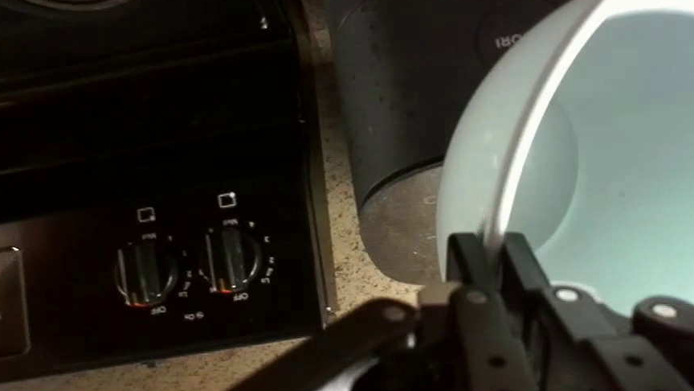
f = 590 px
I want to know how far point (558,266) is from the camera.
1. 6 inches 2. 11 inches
2
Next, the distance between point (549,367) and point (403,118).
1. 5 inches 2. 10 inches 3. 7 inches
2
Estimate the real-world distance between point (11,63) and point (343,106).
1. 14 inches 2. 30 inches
1
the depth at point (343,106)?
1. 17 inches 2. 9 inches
1
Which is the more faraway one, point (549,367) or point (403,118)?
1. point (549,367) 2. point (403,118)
2
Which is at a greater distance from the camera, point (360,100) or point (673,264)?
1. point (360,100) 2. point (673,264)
1
